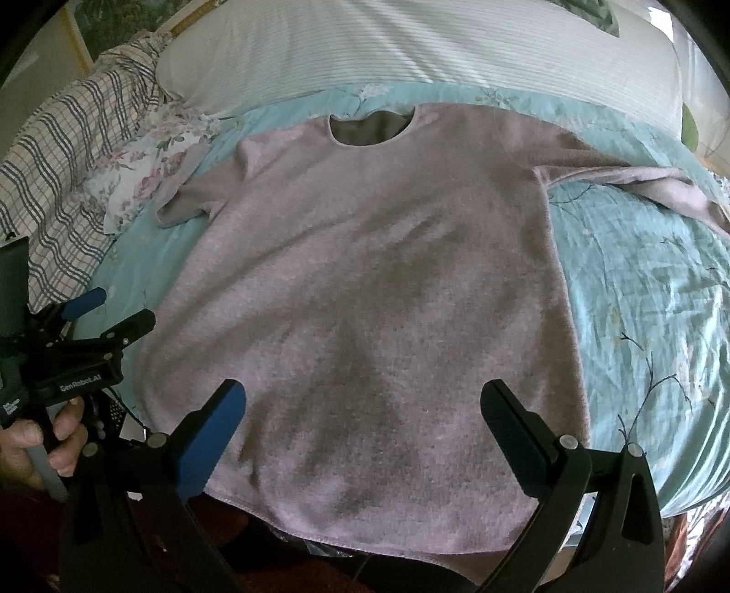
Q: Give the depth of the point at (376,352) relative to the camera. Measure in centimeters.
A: 20.1 cm
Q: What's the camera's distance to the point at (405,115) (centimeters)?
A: 39.2 cm
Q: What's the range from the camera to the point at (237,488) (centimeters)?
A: 17.8 cm
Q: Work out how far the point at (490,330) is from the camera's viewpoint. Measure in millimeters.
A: 179 mm
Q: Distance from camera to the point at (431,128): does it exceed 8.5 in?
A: Yes
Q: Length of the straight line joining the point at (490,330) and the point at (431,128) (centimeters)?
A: 33.1 cm
